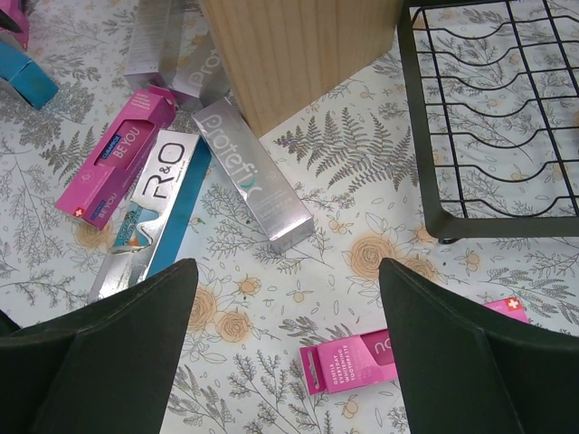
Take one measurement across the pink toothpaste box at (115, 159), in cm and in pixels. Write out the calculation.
True size ~ 17.2 cm
Endpoints: (77, 218), (162, 88)
Size in pixels = sqrt((162 - 77)**2 + (218 - 88)**2) = 155 px
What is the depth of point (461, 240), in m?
0.323
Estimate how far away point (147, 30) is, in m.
0.427
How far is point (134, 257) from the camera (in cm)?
31.3
